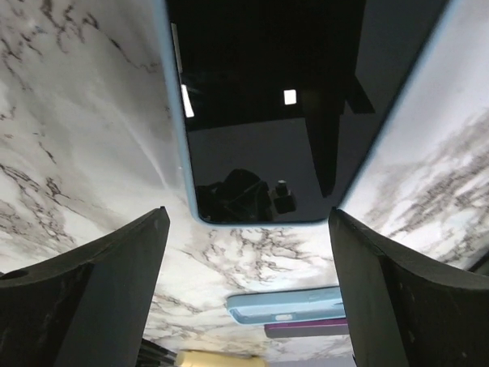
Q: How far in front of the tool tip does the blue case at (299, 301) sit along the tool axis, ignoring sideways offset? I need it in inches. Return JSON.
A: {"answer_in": 0.8}
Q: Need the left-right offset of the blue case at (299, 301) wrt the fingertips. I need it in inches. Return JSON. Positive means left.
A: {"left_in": -1.7}
